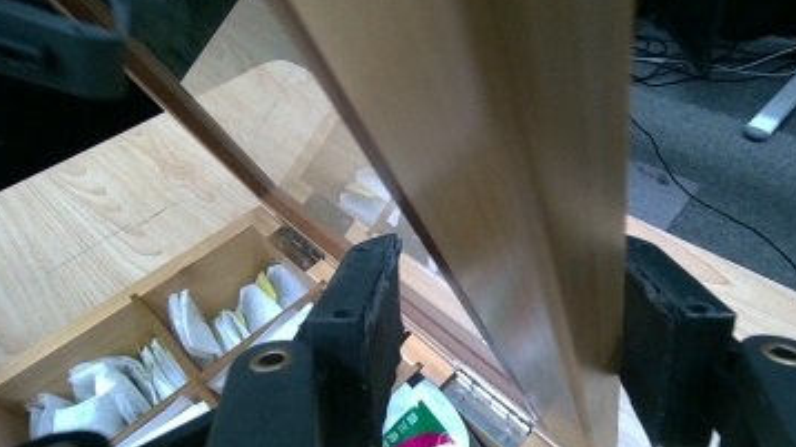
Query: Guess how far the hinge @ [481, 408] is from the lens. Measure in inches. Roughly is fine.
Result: about 8in
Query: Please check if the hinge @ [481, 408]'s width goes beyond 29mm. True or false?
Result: false
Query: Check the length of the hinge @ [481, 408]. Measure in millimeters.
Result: about 37mm
